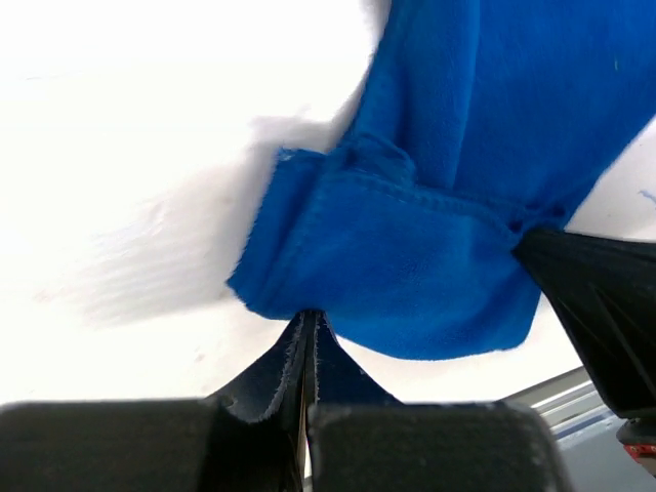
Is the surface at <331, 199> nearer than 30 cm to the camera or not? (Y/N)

Y

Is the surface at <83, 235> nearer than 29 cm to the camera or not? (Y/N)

Y

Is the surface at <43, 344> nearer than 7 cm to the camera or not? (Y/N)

N

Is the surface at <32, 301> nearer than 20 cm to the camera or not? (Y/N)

Y

